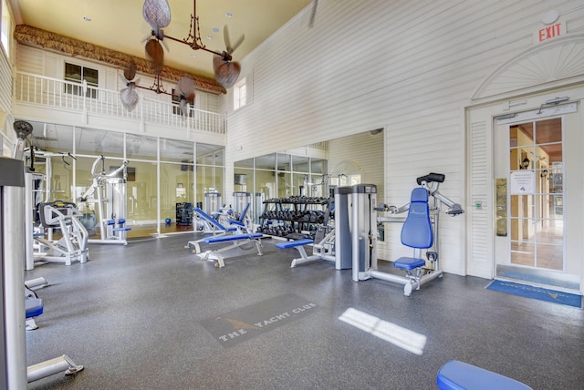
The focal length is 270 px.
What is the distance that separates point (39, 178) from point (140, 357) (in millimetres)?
5453

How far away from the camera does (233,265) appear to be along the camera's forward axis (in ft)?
15.4

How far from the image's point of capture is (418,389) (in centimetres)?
163

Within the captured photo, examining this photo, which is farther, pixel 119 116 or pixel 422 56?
pixel 119 116

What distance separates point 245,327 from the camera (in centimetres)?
241

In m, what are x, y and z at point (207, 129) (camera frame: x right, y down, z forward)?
(-3.33, -2.57, 10.47)

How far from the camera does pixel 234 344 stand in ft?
7.00

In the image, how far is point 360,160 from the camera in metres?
5.50

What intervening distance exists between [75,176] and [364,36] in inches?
346

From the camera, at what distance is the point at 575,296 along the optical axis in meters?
3.12

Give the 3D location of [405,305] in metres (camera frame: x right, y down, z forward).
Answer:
(1.24, 1.21, 2.90)

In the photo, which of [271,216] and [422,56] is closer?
[422,56]

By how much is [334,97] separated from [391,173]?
2259 mm

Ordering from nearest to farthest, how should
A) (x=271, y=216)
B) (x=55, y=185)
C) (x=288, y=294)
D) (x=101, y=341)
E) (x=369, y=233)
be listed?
(x=101, y=341) < (x=288, y=294) < (x=369, y=233) < (x=271, y=216) < (x=55, y=185)

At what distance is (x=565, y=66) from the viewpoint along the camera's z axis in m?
3.18

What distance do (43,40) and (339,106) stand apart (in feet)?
28.9

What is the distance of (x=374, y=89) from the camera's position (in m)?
5.12

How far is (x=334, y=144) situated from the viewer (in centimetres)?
603

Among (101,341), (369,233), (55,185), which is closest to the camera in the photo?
(101,341)

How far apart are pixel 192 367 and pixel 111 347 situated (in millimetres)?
783

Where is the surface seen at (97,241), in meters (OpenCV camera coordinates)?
(-5.11, 1.21, 6.98)

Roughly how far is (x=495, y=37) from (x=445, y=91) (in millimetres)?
843

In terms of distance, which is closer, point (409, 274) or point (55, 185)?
point (409, 274)
